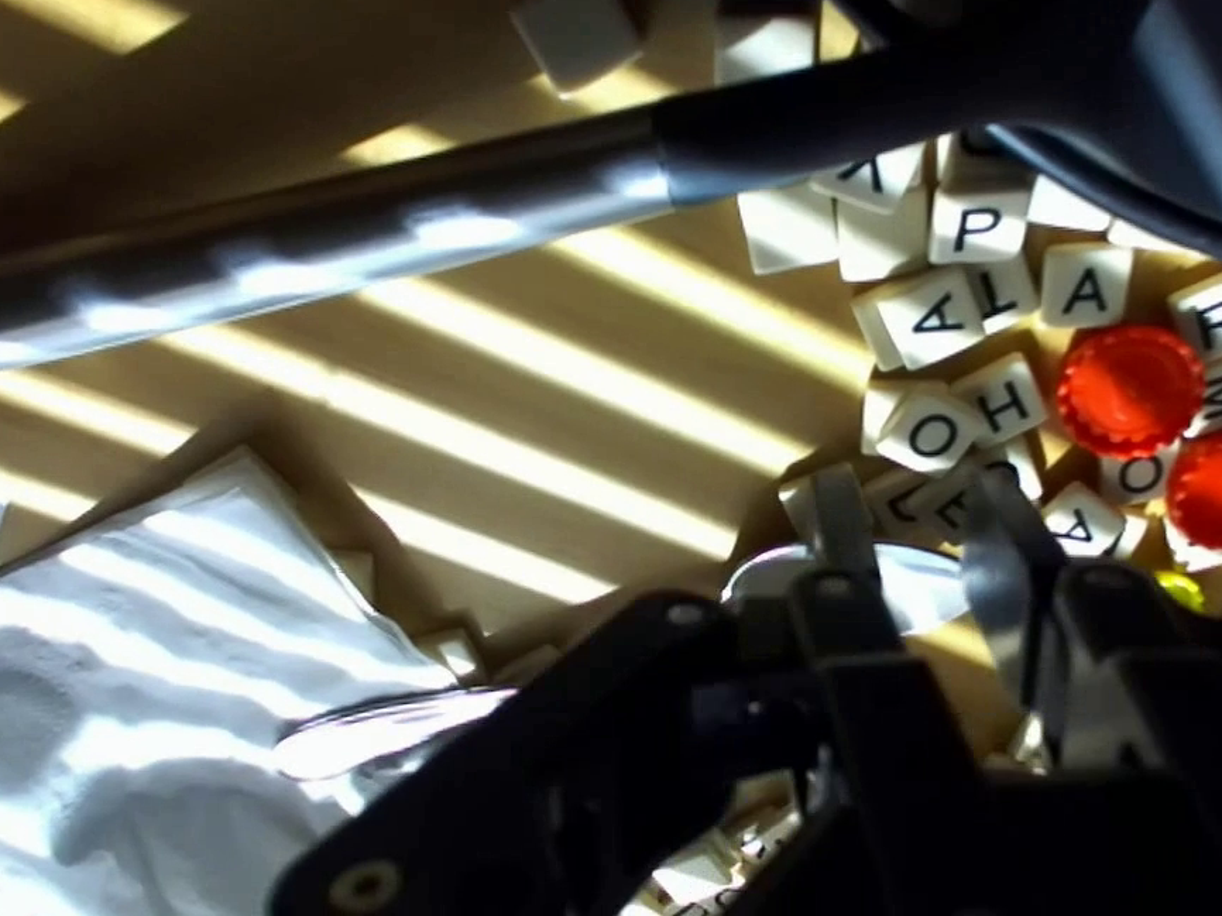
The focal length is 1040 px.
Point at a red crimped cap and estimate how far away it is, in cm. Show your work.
Pixel: (1129, 384)
Edge pixels: (1057, 391), (1204, 391)
Apparent size = 1204 - 1057 = 147 px
Actual size: about 3.2 cm
Distance = focal length * actual size / apparent size = 1040 * 3.2 / 147 = 22.6 cm
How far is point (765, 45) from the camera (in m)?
0.193
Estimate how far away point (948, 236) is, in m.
0.208
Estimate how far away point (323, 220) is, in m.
0.178
